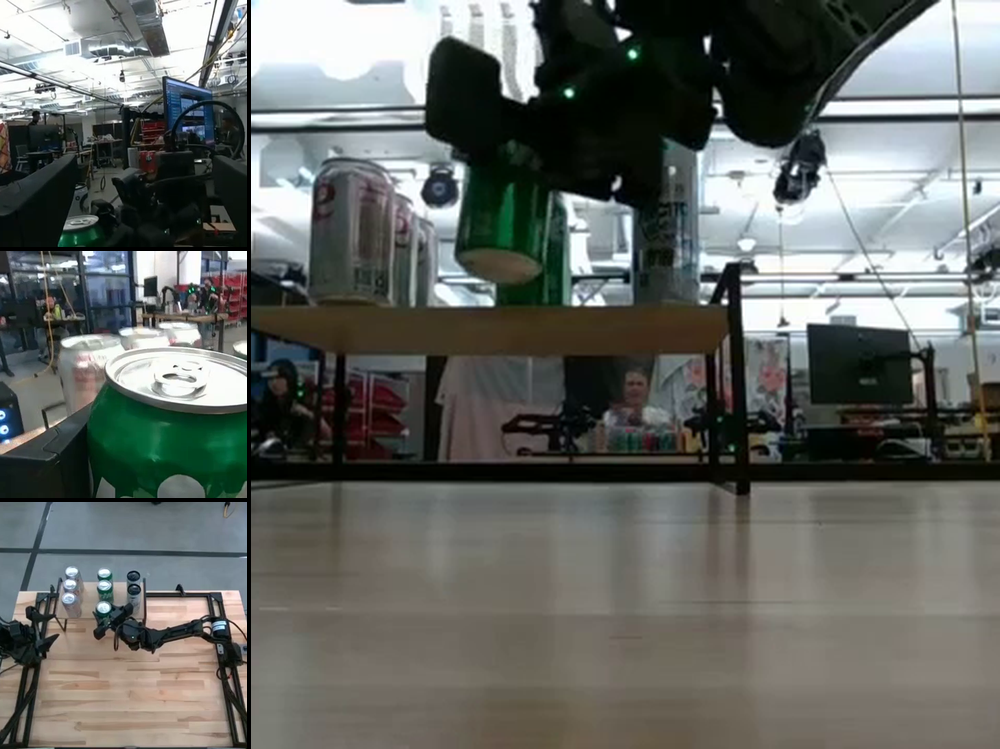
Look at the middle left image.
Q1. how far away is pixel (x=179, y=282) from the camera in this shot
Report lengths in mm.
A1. I'd estimate 3653 millimeters.

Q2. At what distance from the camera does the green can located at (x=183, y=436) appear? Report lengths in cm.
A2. The camera is 5.5 centimeters from the green can located at (x=183, y=436).

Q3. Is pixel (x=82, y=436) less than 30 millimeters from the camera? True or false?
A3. false

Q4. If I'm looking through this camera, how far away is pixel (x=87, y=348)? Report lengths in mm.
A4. Its depth is about 198 millimeters.

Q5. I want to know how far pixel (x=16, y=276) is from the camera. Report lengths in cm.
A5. Roughly 392.9 centimeters from the viewpoint.

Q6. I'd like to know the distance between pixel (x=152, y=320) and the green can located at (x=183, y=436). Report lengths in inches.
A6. Straight line: 143.7 inches.

